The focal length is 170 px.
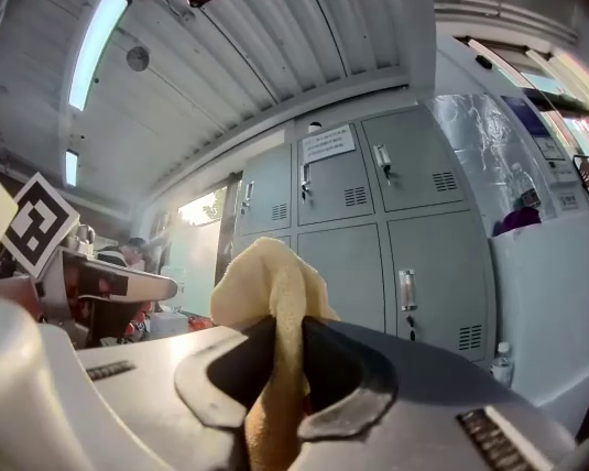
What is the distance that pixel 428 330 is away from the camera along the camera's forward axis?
33.1cm

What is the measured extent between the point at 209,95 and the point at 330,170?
1.678 meters

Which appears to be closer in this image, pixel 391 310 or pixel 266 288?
pixel 266 288

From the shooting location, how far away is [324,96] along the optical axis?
122.3 centimetres

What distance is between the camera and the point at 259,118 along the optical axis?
1.511 meters

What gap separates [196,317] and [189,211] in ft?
5.390

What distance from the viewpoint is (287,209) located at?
2.069 feet

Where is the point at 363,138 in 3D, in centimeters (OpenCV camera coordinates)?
(26.9, -37.5, 56.1)

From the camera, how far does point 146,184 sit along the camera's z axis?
2555 millimetres

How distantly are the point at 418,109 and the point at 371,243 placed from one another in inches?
23.44

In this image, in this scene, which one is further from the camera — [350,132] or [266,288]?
[350,132]

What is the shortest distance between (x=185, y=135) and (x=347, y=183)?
225.2 cm

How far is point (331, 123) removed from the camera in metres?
1.246

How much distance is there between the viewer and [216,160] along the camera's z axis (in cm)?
189.2

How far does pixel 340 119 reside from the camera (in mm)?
1218

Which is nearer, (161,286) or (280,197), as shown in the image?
(161,286)

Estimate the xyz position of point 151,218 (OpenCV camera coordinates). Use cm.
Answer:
(-320.9, -36.8, 303.9)

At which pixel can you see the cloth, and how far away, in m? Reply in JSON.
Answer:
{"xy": [270, 298], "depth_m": 0.104}
